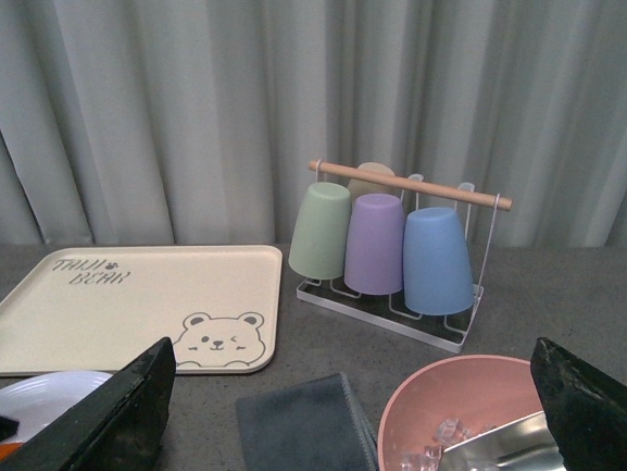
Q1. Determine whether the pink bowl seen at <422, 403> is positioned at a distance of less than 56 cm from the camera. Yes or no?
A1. Yes

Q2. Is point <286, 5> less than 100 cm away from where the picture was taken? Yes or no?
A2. Yes

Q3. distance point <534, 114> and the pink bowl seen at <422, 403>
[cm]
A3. 51.1 cm

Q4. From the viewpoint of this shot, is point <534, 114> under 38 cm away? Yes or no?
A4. No

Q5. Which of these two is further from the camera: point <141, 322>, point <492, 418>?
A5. Point <141, 322>

